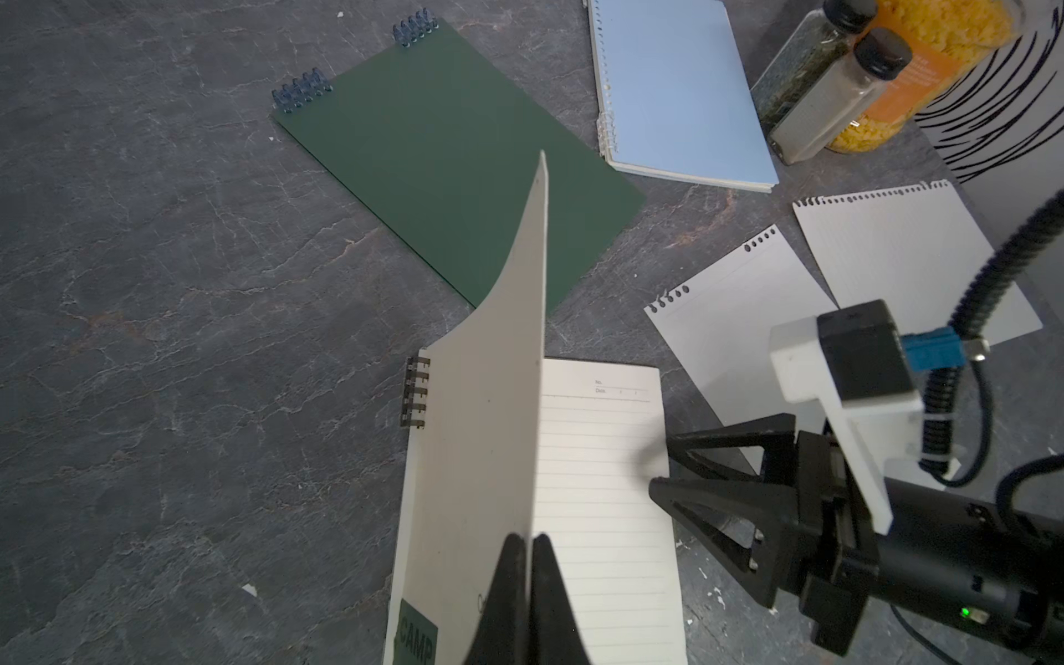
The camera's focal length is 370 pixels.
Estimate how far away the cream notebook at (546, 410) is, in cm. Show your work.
Actual span ≈ 18.6 cm
Opposite edges: (404, 410), (663, 410)
Span in pixels = 663 − 404 = 259 px
Distance from the camera = focal length × actual span ÷ span in pixels = 370 × 18.6 ÷ 259 = 26.6 cm
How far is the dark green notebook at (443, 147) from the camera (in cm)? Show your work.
Actual span ≈ 26.3 cm
Opposite edges: (354, 67), (583, 272)
Span in pixels = √((583 − 354)² + (272 − 67)²) = 307 px
Distance from the camera = focal length × actual span ÷ span in pixels = 370 × 26.3 ÷ 307 = 31.7 cm
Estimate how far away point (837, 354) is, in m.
0.157
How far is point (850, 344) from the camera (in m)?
0.154
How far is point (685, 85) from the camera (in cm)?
40.1
